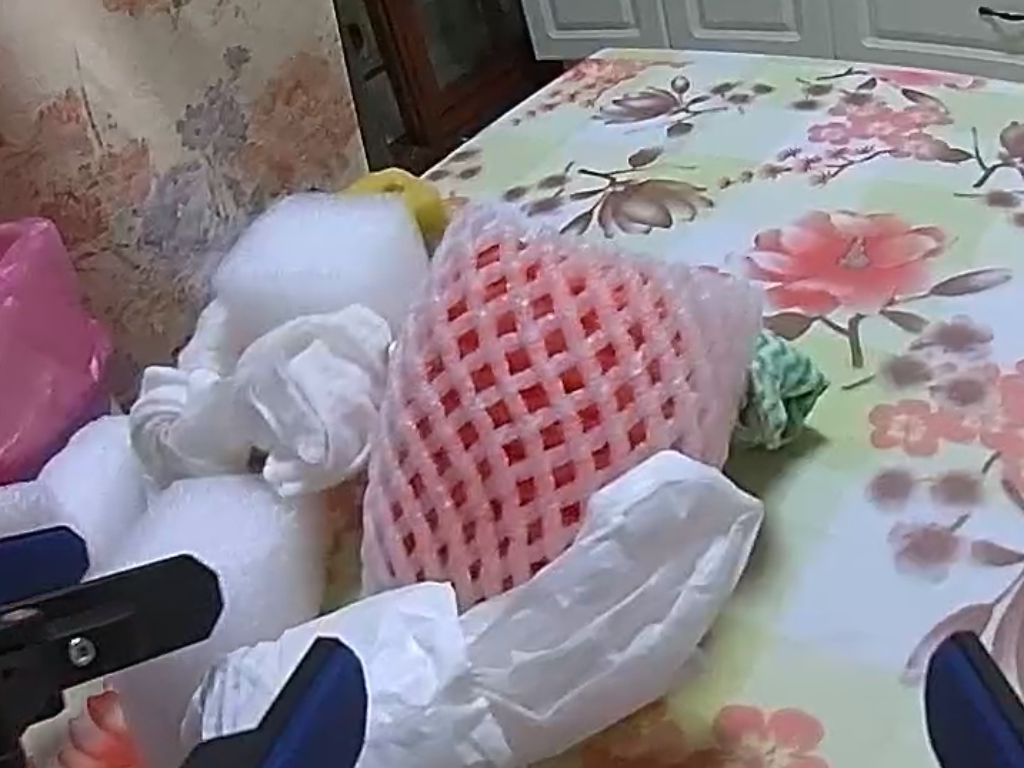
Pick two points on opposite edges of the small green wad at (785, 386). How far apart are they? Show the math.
Real span ≈ 3.1 cm
Endpoints: (772, 450), (794, 347)
Span in pixels = √((794 − 772)² + (450 − 347)²) = 105 px
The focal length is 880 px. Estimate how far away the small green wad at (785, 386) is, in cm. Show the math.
Distance from the camera = focal length × real span ÷ span in pixels = 880 × 3.1 ÷ 105 = 26.0 cm
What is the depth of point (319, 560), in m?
0.230
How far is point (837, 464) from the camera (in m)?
0.254
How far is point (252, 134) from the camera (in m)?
0.618
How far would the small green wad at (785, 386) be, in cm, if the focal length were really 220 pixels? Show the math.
Distance from the camera = focal length × real span ÷ span in pixels = 220 × 3.1 ÷ 105 = 6.5 cm
